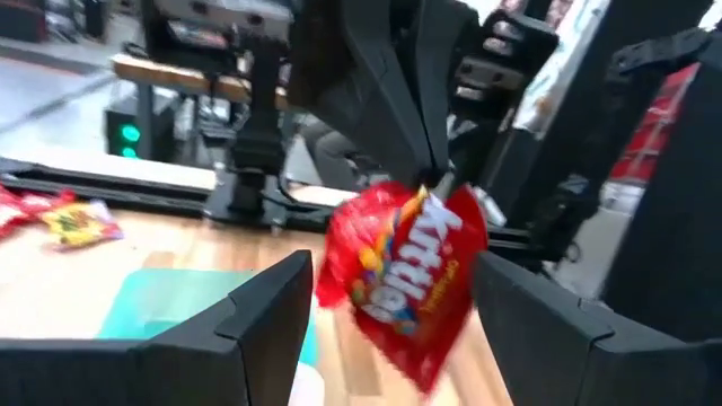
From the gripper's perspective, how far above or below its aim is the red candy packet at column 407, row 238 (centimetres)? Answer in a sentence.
I'd say 1 centimeter up.
